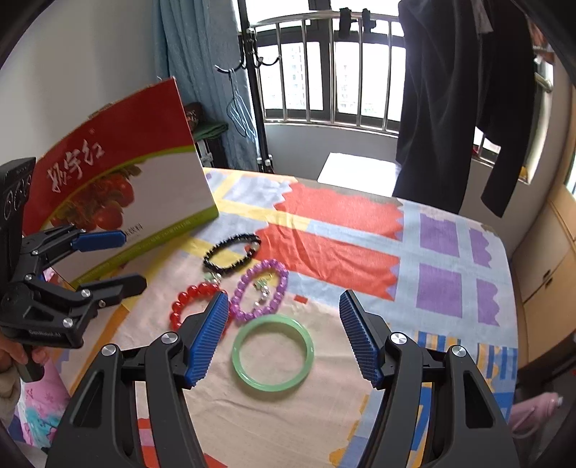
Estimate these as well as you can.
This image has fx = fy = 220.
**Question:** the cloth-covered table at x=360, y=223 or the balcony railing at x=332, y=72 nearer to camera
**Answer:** The cloth-covered table

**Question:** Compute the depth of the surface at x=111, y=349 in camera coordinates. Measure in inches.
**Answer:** 2.3 in

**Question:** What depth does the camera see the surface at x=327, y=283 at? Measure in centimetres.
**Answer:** 23.2 cm

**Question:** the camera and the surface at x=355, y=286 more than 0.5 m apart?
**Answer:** No

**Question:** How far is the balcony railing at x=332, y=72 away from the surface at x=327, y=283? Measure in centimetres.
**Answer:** 99.3 cm

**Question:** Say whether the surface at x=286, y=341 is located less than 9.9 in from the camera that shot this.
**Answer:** Yes

